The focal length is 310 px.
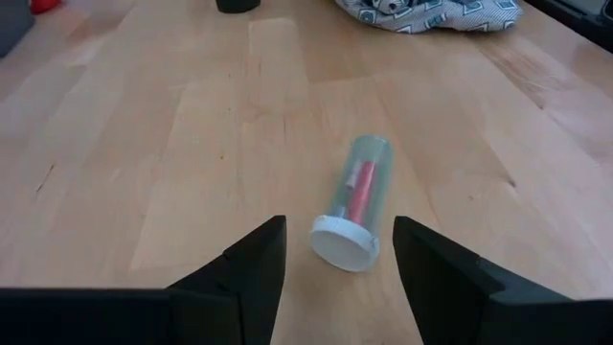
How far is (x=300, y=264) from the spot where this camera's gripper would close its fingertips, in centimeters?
3.2

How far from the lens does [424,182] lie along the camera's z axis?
160 mm

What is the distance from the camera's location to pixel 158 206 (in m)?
0.157

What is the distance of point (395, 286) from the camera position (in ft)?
0.407

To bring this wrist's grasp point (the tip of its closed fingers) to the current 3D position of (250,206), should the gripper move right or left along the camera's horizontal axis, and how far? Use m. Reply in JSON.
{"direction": "left", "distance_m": 0.039}

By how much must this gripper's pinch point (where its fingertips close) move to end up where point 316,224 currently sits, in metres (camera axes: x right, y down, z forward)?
(-0.007, 0.000, 0.012)

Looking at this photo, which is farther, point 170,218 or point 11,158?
point 11,158

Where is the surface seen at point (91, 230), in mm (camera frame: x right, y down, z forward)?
(-105, 26, 148)

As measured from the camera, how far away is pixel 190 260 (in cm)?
13.5

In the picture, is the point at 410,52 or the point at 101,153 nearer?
the point at 101,153

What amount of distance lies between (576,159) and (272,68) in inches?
8.16

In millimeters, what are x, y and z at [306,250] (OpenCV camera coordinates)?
(-1, 33, 136)

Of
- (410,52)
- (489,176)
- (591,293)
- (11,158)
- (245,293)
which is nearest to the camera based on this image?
(245,293)

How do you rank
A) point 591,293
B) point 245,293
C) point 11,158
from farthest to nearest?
point 11,158, point 591,293, point 245,293

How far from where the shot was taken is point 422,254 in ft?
0.274

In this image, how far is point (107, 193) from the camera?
0.165 metres

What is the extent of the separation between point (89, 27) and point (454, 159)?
393 mm

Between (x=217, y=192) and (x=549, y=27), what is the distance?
12.48 inches

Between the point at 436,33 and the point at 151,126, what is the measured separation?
0.247 metres

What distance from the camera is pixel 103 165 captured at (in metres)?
0.180

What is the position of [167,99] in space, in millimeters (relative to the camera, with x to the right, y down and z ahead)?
(-105, -57, 228)

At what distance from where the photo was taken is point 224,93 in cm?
22.8

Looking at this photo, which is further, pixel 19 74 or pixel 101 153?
pixel 19 74

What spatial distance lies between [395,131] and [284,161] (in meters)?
0.069

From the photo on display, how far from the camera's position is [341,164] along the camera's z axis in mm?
172

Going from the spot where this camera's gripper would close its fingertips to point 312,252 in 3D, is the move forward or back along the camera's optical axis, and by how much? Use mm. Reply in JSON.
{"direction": "forward", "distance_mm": 26}

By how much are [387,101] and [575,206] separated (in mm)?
117
